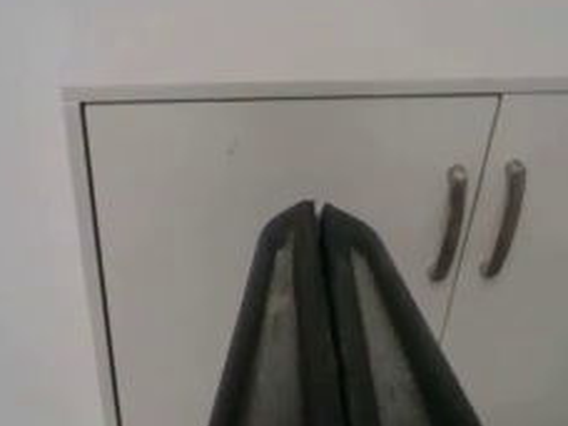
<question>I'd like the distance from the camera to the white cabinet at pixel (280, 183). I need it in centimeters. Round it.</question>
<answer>42 cm</answer>
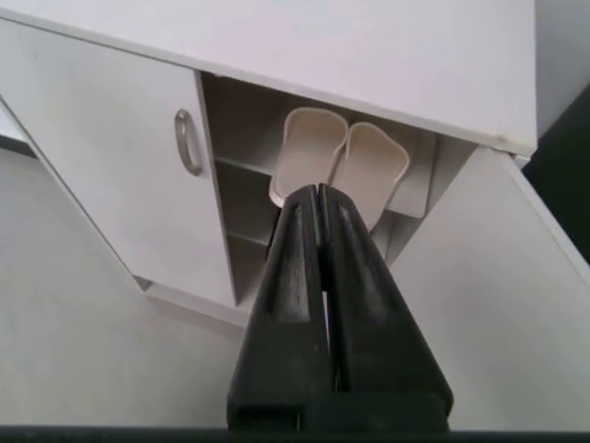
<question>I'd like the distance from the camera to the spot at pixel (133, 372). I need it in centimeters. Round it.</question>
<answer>84 cm</answer>
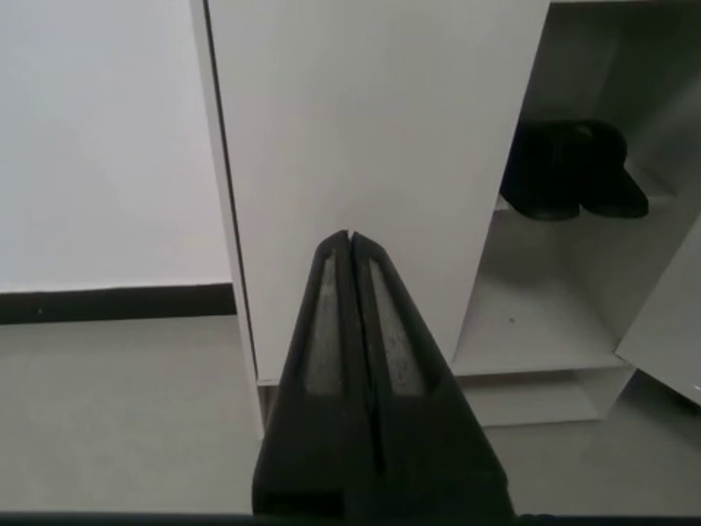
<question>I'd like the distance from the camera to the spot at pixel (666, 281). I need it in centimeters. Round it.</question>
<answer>49 cm</answer>
